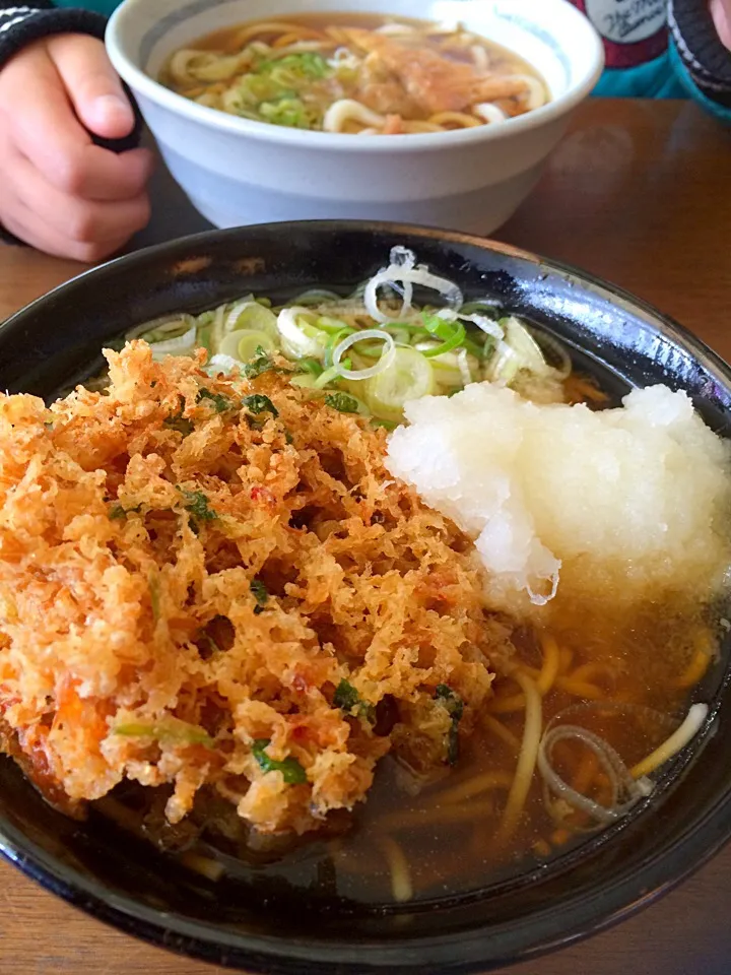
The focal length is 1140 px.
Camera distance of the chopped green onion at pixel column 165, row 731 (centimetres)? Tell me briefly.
It's 27.9 centimetres away.
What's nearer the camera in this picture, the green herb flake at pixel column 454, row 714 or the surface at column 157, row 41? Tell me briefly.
That would be the green herb flake at pixel column 454, row 714.
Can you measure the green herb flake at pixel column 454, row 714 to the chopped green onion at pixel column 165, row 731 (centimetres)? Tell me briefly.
That's roughly 8.1 centimetres.
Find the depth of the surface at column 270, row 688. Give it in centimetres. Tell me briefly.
The surface at column 270, row 688 sits about 29.8 centimetres away.
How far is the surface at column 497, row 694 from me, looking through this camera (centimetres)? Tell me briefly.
Approximately 33.1 centimetres.
